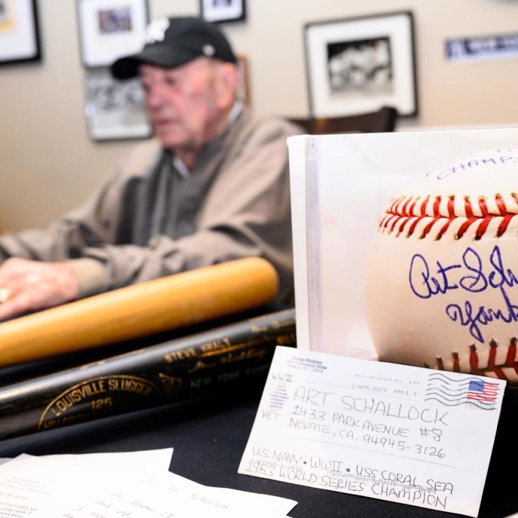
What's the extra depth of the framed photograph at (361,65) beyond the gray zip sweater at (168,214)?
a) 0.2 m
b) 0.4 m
b) 0.4 m
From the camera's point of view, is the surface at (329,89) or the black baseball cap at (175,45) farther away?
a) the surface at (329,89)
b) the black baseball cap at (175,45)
a) the surface at (329,89)
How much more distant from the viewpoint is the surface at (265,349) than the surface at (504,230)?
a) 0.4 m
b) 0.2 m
b) 0.2 m
